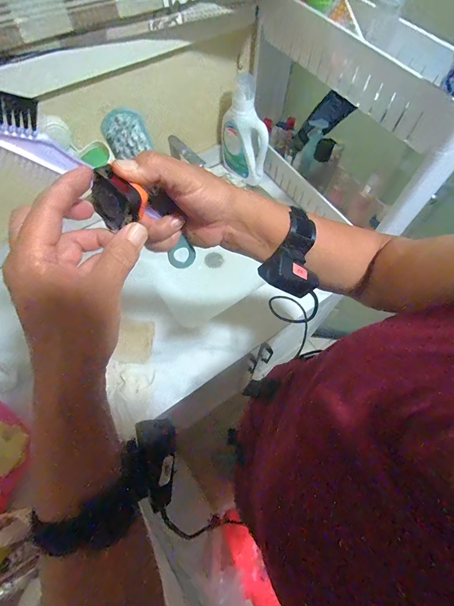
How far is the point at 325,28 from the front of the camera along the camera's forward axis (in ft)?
1.721

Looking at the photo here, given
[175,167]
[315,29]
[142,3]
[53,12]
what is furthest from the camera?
[315,29]

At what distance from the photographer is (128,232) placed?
20.5 cm

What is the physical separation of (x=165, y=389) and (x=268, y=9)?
79.8 cm

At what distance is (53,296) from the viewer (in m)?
0.182

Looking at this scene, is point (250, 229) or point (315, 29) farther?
point (315, 29)

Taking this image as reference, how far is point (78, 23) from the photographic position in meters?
0.469

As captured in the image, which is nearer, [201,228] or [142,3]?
[201,228]

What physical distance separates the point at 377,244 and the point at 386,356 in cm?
13.3

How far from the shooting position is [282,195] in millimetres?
858

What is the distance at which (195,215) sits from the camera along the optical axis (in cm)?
26.3

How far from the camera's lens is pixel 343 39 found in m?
0.511

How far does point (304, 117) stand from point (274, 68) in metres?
0.136

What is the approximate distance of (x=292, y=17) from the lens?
55.5 cm

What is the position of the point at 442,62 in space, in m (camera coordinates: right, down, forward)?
(0.370, -0.413, 0.492)

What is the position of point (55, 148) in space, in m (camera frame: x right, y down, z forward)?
(-0.130, -0.117, 0.217)

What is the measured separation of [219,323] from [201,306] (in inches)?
6.49

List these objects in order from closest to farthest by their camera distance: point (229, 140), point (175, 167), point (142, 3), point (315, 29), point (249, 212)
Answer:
point (175, 167), point (249, 212), point (142, 3), point (315, 29), point (229, 140)

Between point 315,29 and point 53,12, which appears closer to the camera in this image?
point 53,12

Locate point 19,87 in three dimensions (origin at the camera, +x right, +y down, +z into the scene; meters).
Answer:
(-0.348, -0.361, 0.480)

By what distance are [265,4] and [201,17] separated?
0.460 feet

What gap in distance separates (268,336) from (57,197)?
543 millimetres

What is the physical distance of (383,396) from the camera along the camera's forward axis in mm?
320
